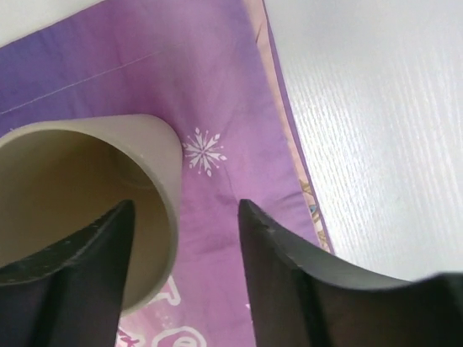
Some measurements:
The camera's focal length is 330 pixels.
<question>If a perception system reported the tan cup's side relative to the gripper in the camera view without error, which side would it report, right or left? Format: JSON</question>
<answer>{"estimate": "left"}</answer>
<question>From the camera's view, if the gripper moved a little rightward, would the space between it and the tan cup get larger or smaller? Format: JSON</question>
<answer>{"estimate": "larger"}</answer>
